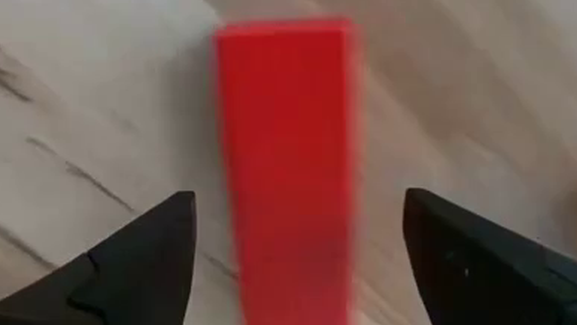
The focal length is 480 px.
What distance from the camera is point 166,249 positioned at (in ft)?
0.267

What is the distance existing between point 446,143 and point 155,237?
0.073 m

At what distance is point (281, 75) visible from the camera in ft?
0.333

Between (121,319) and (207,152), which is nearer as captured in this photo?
(121,319)

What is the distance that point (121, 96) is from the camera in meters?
0.115

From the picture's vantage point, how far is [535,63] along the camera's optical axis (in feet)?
0.358

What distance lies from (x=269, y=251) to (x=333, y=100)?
41 mm

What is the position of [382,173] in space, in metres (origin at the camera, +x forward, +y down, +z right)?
(0.122, 0.003, 0.023)

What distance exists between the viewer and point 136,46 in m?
0.109

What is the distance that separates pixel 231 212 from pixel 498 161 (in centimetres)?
6.8

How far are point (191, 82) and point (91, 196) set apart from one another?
43mm

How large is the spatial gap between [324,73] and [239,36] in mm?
19

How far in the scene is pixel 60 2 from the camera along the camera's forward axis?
0.105 m

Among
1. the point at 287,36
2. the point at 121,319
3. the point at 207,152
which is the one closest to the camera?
the point at 121,319

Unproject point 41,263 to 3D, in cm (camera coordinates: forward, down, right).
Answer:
(13.7, 2.9, -7.2)

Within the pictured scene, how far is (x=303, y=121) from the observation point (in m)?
0.106

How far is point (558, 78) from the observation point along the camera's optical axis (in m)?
0.111

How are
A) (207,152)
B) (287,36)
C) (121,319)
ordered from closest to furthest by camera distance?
1. (121,319)
2. (287,36)
3. (207,152)

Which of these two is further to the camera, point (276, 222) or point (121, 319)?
point (276, 222)

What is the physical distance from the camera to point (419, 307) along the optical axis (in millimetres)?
140

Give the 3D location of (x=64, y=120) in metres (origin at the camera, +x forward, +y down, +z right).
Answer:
(0.118, -0.011, -0.056)

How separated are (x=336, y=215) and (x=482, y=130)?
0.131ft
